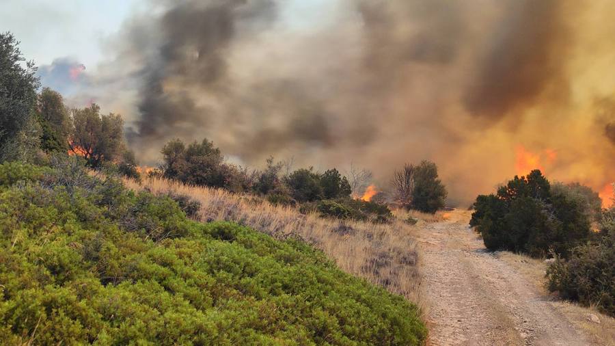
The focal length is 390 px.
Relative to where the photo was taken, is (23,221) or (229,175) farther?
(229,175)

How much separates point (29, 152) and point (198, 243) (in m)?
8.14

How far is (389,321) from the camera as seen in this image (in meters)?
6.57

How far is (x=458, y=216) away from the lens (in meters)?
41.1

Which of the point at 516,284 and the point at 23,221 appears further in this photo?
the point at 516,284

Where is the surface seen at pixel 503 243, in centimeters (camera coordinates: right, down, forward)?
(940, 335, 1867)

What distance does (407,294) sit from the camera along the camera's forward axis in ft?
33.3

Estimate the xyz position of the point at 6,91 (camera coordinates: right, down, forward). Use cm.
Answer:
(-820, -222, 1062)

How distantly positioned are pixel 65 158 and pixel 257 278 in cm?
541

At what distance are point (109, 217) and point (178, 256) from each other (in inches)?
58.4

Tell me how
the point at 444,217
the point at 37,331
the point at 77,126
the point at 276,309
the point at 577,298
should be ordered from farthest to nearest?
the point at 444,217, the point at 77,126, the point at 577,298, the point at 276,309, the point at 37,331

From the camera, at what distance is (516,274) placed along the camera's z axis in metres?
13.6

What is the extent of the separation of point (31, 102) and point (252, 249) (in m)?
8.82

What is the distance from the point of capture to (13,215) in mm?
5316

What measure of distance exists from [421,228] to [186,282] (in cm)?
2575

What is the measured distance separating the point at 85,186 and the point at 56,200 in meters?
1.53

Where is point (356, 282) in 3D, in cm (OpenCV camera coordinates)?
(100, 223, 799)

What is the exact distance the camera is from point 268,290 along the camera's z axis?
19.4ft

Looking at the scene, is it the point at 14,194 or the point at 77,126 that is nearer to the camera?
the point at 14,194

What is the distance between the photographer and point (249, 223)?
468 inches

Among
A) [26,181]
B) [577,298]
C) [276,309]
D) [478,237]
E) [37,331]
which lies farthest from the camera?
[478,237]

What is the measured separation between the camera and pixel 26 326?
327 centimetres

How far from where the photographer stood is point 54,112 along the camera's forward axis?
90.1 ft
